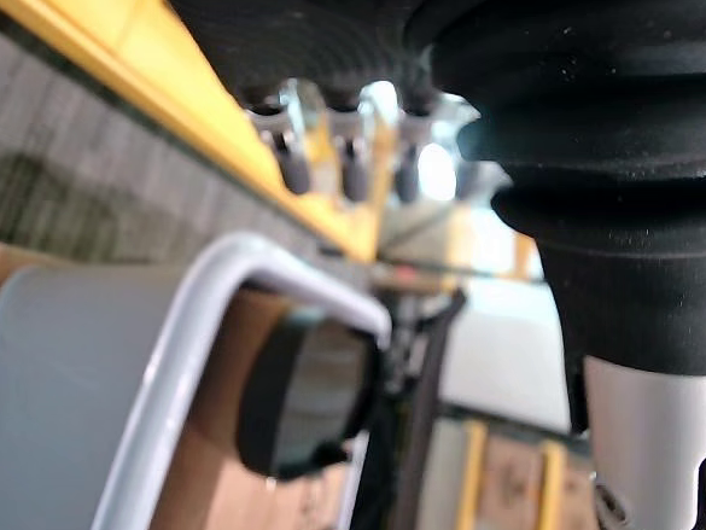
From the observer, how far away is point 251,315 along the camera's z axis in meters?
0.270

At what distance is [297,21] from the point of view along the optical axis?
0.073 metres

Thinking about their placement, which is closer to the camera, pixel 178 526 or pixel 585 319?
pixel 585 319

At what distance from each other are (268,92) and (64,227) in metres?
0.665

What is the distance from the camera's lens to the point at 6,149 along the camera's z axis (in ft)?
1.696

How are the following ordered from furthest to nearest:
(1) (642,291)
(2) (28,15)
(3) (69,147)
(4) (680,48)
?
(3) (69,147)
(2) (28,15)
(1) (642,291)
(4) (680,48)

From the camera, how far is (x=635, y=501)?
0.076m

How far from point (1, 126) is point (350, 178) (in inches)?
23.27

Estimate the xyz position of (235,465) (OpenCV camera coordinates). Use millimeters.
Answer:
(-81, 140, 254)

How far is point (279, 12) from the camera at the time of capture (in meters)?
0.071

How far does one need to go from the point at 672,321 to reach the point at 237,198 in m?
0.990

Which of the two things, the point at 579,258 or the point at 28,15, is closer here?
the point at 579,258

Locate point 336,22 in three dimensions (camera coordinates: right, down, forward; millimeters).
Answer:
(-3, -47, 72)

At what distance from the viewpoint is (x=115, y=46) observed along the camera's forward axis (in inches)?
16.74

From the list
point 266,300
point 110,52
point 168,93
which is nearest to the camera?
point 266,300

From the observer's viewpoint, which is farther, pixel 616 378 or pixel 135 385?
pixel 135 385

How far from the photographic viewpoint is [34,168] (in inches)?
21.70

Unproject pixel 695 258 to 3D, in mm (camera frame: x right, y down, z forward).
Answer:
(65, -1, 67)

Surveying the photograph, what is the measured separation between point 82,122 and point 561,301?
74.9cm

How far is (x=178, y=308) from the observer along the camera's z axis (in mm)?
226

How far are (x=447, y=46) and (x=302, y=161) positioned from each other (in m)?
0.106

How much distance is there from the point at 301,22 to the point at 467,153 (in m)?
0.042

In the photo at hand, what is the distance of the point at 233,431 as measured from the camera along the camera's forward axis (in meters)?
0.247
